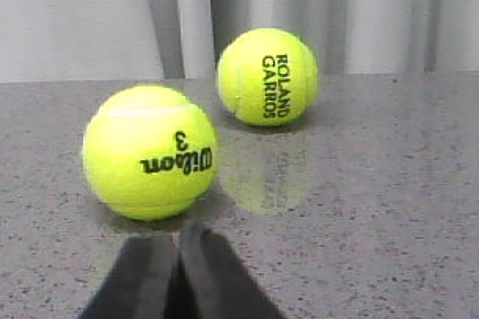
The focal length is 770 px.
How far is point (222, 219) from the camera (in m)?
0.40
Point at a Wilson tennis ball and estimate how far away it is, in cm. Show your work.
Location: (149, 142)
Endpoints: (149, 85), (149, 219)
Size in pixels = 219 - 85 = 134 px
Physical size ≈ 6.6 cm
Depth = focal length · physical size / size in pixels = 770 · 6.6 / 134 = 37.9 cm
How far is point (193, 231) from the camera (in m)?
0.12
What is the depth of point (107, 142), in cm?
37.0
